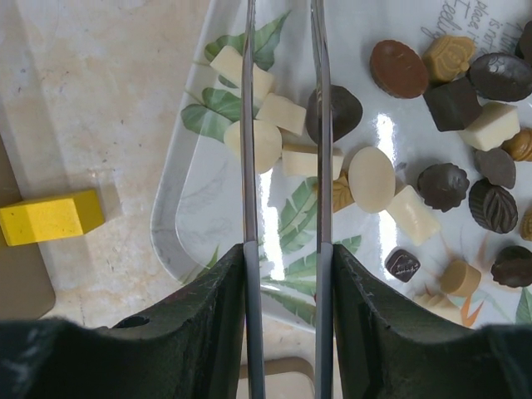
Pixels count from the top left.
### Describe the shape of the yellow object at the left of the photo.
It is a rectangular block.

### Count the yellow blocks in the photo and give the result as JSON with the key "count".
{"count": 1}

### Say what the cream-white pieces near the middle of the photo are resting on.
They are resting on a white tray with a green leaf pattern.

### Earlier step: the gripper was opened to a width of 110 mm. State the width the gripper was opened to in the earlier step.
The gripper was opened to 110 mm.

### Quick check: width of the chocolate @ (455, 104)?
I'd estimate 2.6 cm.

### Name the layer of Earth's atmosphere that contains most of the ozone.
The stratosphere

